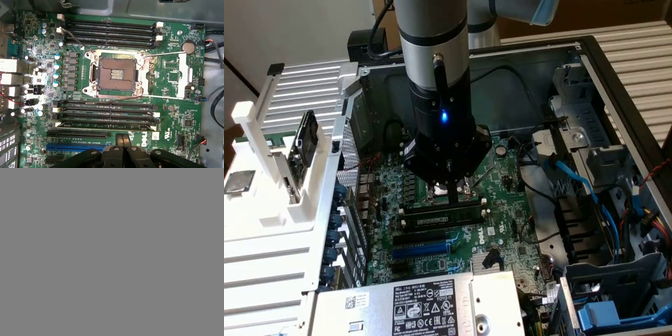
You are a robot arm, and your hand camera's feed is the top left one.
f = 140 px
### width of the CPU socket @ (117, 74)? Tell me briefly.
5.7 centimeters, roughly.

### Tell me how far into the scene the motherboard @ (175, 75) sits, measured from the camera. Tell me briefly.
Maybe 22.4 centimeters.

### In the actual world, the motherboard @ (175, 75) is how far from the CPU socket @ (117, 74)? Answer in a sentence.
It's about 9.4 centimeters.

